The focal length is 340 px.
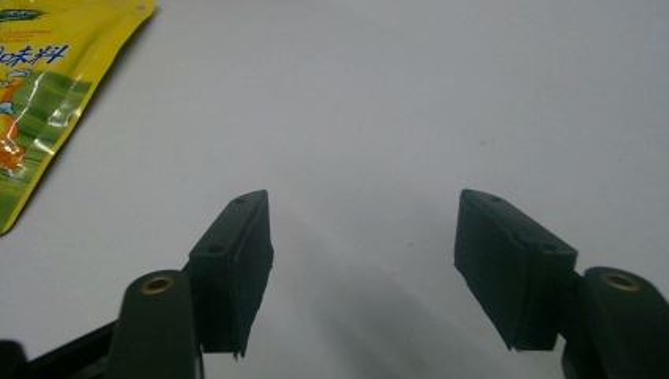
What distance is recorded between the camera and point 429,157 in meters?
0.165

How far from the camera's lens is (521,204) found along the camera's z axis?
148mm

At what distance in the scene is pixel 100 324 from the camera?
125 mm

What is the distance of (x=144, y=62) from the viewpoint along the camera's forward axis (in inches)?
8.74

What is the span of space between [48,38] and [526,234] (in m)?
0.274

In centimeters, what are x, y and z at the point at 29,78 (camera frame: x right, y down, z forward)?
(-16.7, -6.2, 18.6)

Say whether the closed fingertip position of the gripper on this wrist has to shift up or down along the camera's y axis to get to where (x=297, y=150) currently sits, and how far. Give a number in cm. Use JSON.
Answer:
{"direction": "up", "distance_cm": 2.8}

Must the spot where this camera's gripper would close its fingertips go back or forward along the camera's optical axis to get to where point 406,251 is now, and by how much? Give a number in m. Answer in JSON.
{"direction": "forward", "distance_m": 0.026}

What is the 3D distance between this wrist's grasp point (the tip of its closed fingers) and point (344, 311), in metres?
0.039

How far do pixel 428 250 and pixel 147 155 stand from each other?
0.145 meters

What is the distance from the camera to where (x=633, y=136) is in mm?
167

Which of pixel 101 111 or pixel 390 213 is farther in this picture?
pixel 101 111

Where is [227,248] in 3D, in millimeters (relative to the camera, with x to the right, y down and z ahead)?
(-21, 12, 69)

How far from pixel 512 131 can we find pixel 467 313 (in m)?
0.098

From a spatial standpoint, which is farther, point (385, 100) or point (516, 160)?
point (385, 100)

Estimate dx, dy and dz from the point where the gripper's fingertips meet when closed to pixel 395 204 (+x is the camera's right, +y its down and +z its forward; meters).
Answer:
(0.018, -0.002, 0.039)

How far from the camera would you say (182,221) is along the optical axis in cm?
15.1

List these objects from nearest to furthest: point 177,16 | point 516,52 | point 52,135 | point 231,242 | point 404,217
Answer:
point 231,242
point 404,217
point 52,135
point 516,52
point 177,16

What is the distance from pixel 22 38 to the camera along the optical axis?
0.210 metres

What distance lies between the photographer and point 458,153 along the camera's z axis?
16.6 cm

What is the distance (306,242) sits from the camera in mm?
143

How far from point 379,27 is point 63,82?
0.195m

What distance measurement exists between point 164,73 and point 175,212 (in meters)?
0.108

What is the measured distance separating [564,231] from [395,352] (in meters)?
0.086

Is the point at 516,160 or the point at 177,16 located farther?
the point at 177,16

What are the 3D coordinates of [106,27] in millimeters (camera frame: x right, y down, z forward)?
(-149, -107, 224)

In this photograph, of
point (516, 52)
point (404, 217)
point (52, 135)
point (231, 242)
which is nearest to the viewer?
point (231, 242)
